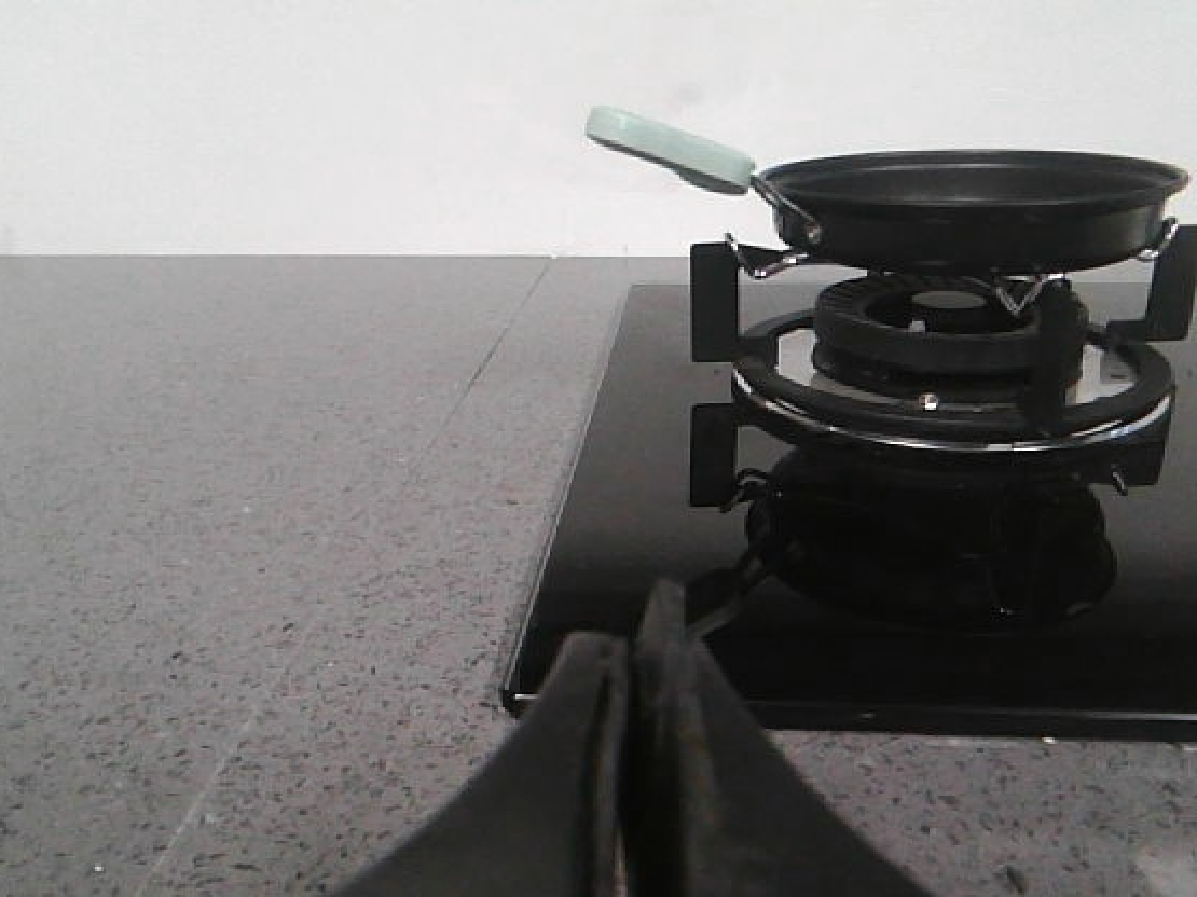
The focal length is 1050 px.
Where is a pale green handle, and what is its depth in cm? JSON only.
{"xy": [699, 160], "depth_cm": 37.7}
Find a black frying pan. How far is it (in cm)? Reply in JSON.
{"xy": [900, 210], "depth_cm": 36.8}
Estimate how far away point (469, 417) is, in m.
0.44
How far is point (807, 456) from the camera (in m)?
0.39
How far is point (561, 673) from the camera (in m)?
0.11
